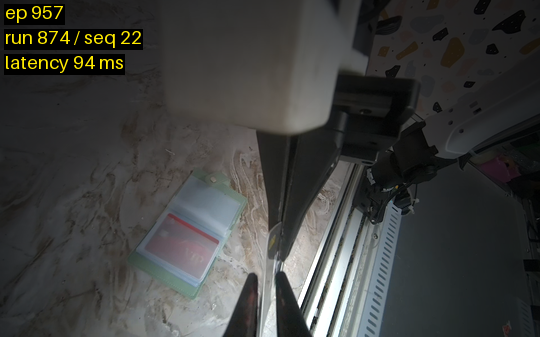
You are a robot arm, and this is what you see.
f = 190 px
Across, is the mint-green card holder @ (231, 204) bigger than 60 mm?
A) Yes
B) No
A
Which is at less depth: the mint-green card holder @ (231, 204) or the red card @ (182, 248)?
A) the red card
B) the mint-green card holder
A
